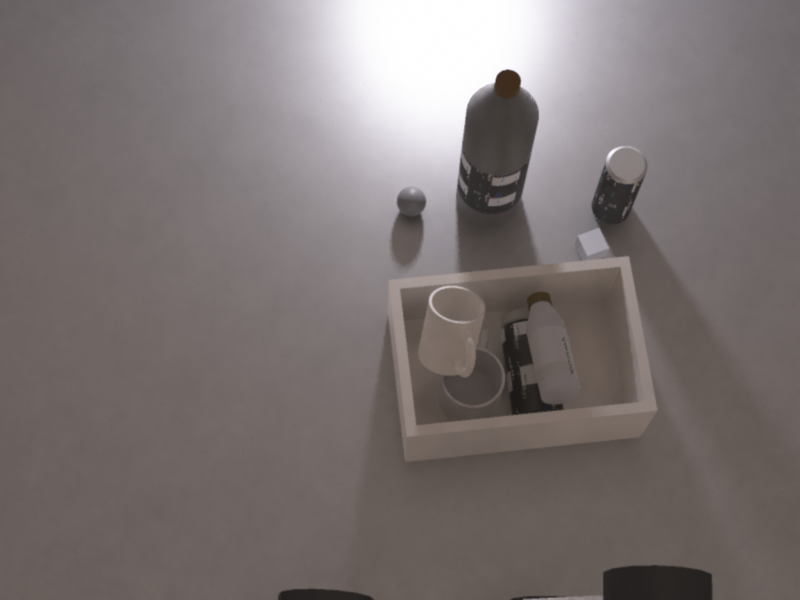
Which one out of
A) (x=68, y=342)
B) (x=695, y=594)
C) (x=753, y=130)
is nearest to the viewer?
(x=695, y=594)

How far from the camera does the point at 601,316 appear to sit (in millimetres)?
1785

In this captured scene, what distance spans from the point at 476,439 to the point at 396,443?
122mm

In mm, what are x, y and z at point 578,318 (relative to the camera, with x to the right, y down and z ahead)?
(234, 24, 1783)

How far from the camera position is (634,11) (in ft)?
6.416

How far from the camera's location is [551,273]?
1679mm

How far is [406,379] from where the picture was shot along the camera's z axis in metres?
1.628

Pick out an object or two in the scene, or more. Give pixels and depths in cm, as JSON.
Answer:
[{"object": "mug", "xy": [474, 387], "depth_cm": 174.4}, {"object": "bottle", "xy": [496, 150], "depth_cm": 162.6}]

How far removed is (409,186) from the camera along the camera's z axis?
185.2cm

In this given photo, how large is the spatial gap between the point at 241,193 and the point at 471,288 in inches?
14.27

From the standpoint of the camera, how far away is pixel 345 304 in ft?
5.871

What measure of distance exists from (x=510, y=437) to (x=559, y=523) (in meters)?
0.130

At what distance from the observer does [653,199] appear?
1.849 meters

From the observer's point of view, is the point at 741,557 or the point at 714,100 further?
the point at 714,100

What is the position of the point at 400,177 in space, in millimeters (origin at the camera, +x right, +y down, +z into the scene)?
(1, -167, 1857)

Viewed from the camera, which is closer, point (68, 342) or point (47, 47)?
point (68, 342)

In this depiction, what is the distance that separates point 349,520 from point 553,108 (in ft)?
2.107

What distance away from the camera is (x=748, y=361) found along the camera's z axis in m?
1.768
